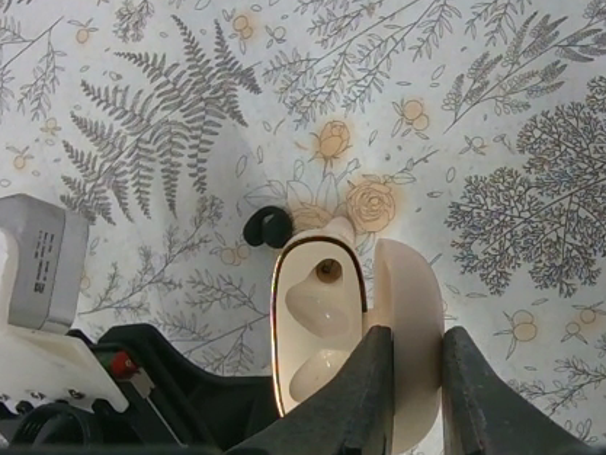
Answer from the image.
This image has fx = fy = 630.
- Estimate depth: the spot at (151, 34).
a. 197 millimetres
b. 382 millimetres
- b
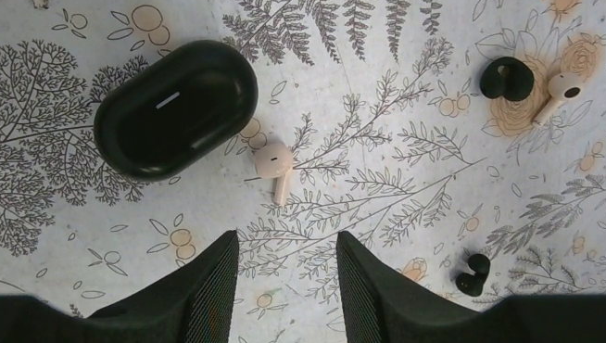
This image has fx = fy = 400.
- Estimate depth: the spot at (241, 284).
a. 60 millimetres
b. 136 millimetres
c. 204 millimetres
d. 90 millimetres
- c
